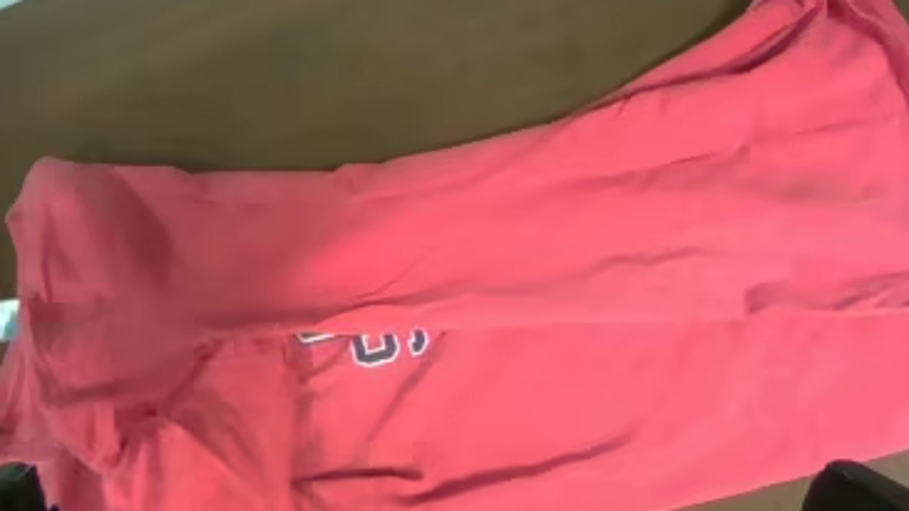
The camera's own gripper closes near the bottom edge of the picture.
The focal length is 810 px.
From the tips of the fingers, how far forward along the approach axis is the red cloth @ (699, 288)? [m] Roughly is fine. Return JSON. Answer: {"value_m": 0.32}
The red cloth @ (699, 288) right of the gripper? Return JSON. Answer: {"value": true}
